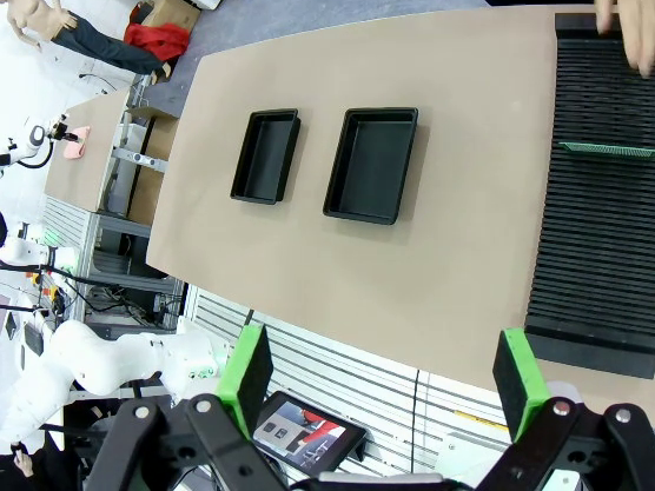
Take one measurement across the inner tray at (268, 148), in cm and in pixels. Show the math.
Real size ≈ 18.9 cm
Opposite edges: (255, 201), (277, 109)
Apparent size = √((277 - 255)² + (201 - 109)²) = 95 px
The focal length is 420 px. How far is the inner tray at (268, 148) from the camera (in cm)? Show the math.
Distance from the camera = focal length × real size / apparent size = 420 × 18.9 / 95 = 83.6 cm
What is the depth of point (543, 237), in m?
0.515
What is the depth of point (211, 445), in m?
0.078
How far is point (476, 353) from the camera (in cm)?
55.2
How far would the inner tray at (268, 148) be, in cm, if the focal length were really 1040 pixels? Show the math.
Distance from the camera = focal length × real size / apparent size = 1040 × 18.9 / 95 = 206.9 cm
